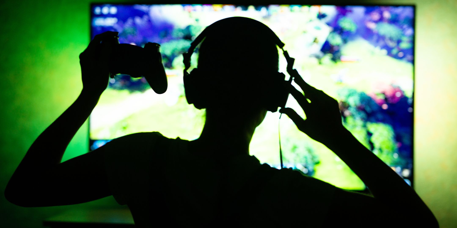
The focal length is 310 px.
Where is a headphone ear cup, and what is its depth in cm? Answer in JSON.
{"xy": [194, 89], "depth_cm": 58.4}
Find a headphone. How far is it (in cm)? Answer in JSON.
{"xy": [203, 82], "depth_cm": 55.5}
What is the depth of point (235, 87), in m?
0.542
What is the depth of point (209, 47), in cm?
54.6
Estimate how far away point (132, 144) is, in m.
0.531
